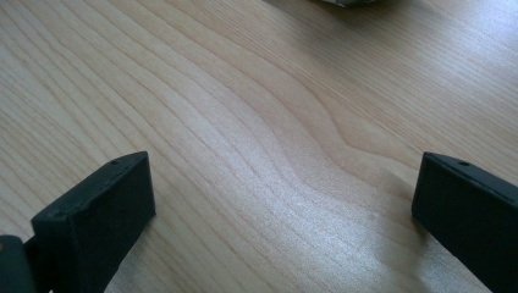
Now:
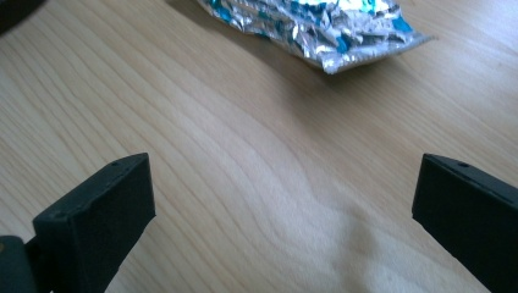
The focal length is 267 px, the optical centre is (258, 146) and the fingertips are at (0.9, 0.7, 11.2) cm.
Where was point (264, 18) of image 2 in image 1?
out of view
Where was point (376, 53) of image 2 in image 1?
out of view
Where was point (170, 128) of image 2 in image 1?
[172, 74]
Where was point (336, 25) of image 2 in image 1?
out of view
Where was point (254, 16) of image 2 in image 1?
out of view
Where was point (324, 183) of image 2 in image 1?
[352, 124]
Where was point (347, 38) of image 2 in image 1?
out of view
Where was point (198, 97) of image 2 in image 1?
[203, 41]
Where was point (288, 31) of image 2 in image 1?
out of view
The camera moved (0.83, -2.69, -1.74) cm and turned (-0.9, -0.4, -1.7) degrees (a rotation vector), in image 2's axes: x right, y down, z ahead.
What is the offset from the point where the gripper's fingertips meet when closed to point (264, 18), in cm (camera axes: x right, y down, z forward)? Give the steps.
Match in image 1: out of view, so can't triangulate
Depth ≈ 15.3 cm
Right of the camera = (x − centre x) × depth ÷ focal length = (264 − 258) × 15.3 ÷ 267 = 0.3 cm
Down from the camera = (y − centre y) × depth ÷ focal length = (18 − 146) × 15.3 ÷ 267 = -7.3 cm
From the fingertips = (right, down, depth) − fingertips = (0.3, -7.3, 15.3) − (0.9, 0.7, 11.2) = (-0.6, -8.0, 4.1) cm
Between the fingers? no
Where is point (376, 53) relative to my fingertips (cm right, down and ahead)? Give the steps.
Match in image 1: out of view, so can't triangulate
Depth ≈ 13.2 cm
Right of the camera = (x − centre x) × depth ÷ focal length = (376 − 258) × 13.2 ÷ 267 = 5.8 cm
Down from the camera = (y − centre y) × depth ÷ focal length = (53 − 146) × 13.2 ÷ 267 = -4.6 cm
From the fingertips = (right, down, depth) − fingertips = (5.8, -4.6, 13.2) − (0.9, 0.7, 11.2) = (4.9, -5.3, 2.0) cm
Between the fingers? no
